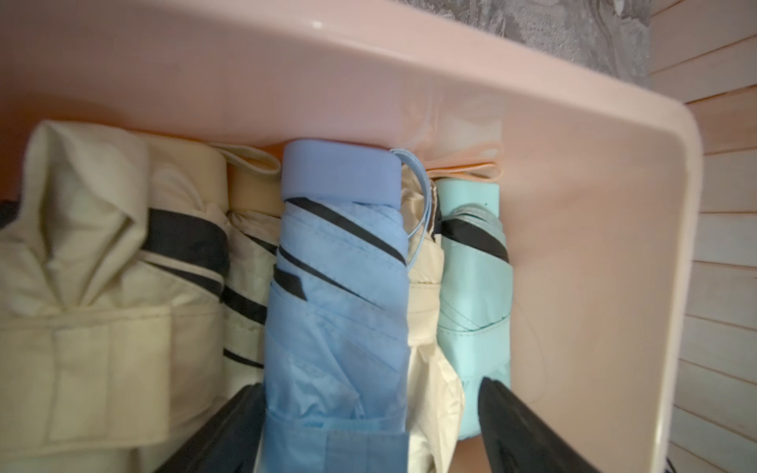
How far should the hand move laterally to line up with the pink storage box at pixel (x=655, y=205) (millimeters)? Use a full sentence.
Compared with the fingertips, the pink storage box at pixel (x=655, y=205) sits off to the side by 127 mm to the right.
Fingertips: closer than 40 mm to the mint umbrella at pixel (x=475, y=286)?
no
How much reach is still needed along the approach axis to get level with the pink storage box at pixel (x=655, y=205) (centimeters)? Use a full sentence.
Only counting the approach direction, the pink storage box at pixel (x=655, y=205) is forward of the fingertip plane by 5.0 cm.
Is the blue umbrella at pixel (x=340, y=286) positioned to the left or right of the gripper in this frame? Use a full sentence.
To grasp the blue umbrella at pixel (x=340, y=286), the jaws have to slide left.
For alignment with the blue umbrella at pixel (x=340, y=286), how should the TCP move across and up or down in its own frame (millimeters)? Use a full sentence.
It's 10 mm to the left and 36 mm up in the gripper's frame.
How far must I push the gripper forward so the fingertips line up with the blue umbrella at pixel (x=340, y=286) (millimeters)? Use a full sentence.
The approach depth from the fingertips to the blue umbrella at pixel (x=340, y=286) is about 10 mm.
